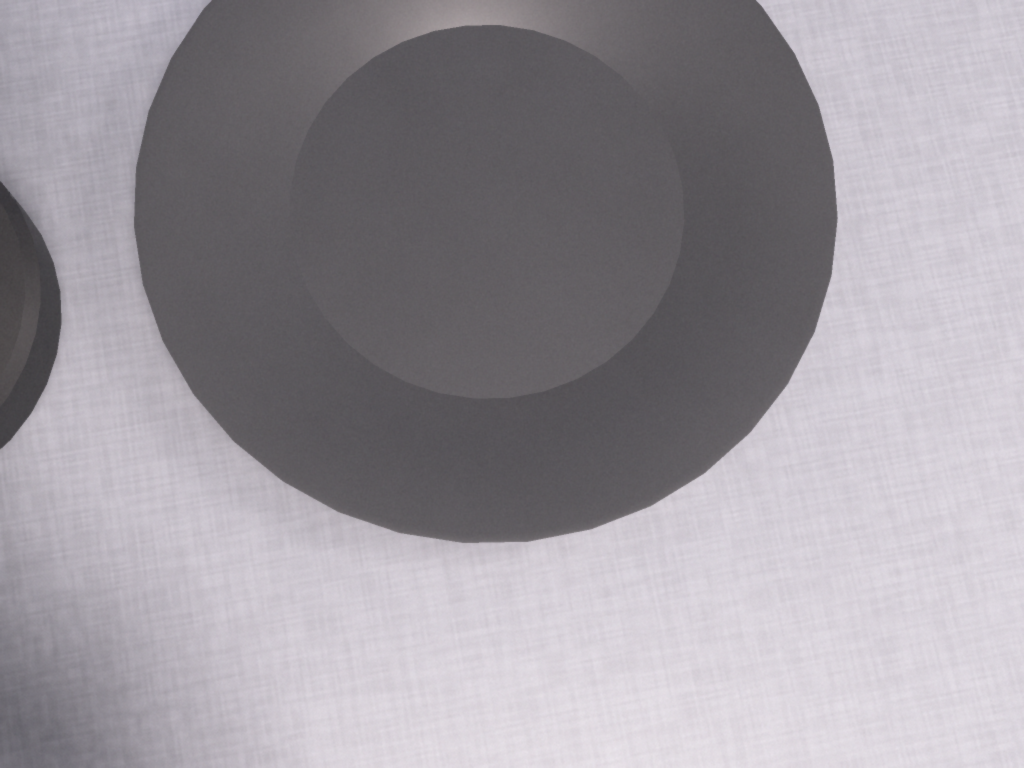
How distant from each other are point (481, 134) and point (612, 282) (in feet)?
0.239

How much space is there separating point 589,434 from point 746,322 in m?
0.068

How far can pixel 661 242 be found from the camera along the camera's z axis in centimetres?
54.2

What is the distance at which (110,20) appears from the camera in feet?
1.832

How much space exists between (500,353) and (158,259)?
0.123 meters

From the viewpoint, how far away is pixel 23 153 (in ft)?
1.790

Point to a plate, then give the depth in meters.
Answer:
(485, 247), 0.539 meters

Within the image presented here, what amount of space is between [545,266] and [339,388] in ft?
0.280

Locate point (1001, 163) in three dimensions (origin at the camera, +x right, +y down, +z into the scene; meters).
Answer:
(0.181, -0.081, 0.558)

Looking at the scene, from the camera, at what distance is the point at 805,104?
542 millimetres

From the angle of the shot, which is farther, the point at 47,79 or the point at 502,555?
the point at 47,79

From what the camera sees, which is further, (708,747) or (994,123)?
(994,123)

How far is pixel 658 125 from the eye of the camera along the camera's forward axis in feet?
1.811

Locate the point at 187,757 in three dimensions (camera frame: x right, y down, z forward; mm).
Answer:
(-107, 124, 499)

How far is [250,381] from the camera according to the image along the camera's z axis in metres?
0.515

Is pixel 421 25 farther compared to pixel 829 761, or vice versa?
pixel 421 25

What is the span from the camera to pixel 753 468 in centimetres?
52.8

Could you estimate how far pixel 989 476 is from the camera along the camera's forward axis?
530 millimetres
